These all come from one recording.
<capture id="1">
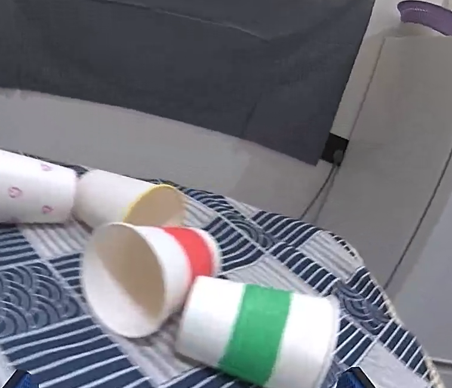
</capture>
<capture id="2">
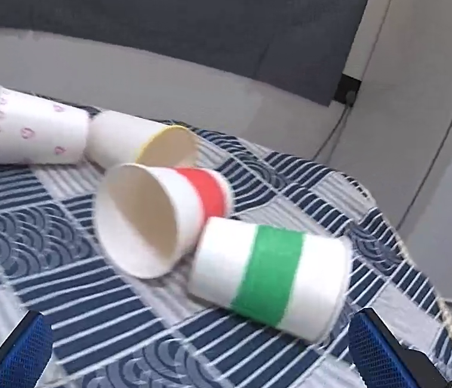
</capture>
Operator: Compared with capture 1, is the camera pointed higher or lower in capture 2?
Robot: lower
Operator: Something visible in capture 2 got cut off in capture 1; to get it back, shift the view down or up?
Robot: down
